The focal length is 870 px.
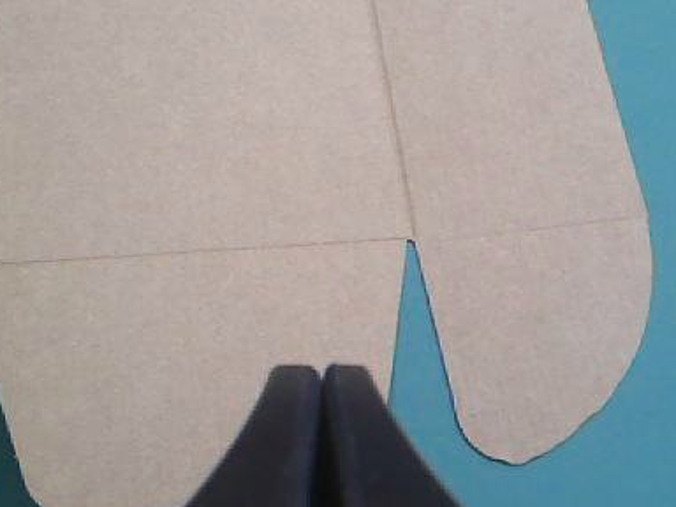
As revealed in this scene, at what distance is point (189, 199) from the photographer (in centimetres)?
35.4

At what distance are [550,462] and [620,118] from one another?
0.499ft

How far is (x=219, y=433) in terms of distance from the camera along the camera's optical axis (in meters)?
0.312

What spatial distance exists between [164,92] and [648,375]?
0.230 metres

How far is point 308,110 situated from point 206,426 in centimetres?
15.0

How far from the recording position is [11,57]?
370 millimetres

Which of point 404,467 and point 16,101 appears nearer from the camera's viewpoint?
point 404,467

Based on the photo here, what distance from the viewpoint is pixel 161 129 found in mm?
366

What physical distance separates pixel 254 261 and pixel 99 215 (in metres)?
0.064

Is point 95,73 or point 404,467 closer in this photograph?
point 404,467

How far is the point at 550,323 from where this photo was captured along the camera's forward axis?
1.155 ft

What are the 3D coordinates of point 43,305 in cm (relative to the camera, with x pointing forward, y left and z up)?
(32.6, 11.1, -1.9)

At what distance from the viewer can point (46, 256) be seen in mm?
334

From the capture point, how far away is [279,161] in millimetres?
373

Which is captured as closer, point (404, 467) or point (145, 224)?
point (404, 467)

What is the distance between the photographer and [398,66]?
1.297ft

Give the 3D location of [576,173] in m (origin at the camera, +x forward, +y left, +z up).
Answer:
(0.375, -0.102, 0.035)

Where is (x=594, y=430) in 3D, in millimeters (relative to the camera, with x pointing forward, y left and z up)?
(339, -97, -67)

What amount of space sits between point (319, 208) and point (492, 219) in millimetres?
73

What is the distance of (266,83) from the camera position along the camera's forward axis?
38.9cm

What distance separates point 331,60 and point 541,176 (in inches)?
4.27
